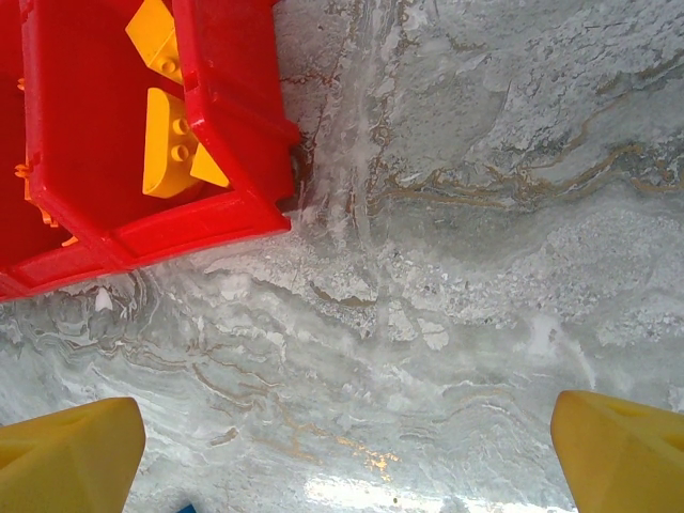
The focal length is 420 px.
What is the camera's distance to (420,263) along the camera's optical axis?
0.200 m

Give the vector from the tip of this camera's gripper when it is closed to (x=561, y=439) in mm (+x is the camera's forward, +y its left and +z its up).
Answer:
(-3, -47, -5)

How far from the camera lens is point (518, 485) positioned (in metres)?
0.175

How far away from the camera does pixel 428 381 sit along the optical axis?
0.196 m

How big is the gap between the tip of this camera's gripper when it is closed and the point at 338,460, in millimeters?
142

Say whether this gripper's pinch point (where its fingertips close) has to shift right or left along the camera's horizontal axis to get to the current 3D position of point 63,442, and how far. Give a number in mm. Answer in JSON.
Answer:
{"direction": "left", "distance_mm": 49}

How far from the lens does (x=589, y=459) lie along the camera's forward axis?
0.265ft

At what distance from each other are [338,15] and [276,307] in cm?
16.6

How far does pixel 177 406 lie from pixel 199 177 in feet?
0.502

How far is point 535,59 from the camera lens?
0.588ft

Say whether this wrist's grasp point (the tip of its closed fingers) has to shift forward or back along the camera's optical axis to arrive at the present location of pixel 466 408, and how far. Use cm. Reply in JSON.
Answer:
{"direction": "forward", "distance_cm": 9.4}

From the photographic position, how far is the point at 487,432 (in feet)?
0.597

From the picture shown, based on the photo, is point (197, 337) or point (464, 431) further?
point (197, 337)

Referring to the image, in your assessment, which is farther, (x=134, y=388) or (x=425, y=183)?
(x=134, y=388)

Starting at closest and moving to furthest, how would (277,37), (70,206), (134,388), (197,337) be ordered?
(70,206) < (277,37) < (197,337) < (134,388)

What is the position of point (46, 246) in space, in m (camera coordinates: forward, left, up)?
(0.312, 0.225, 0.008)

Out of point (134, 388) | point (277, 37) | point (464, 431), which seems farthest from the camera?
point (134, 388)

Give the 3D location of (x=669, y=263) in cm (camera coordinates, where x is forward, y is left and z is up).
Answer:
(15.4, -12.2, -0.2)

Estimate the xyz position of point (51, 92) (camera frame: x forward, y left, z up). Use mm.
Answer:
(215, 152, 86)

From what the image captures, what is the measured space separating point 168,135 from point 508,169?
0.573 feet

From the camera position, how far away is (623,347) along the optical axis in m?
0.160

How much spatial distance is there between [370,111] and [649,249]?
0.455ft

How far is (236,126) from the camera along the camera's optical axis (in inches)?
6.99

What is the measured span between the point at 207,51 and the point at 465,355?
0.171 metres

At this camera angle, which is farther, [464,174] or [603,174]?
[464,174]

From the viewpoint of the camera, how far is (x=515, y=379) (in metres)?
0.178

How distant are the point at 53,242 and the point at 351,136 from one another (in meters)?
0.252
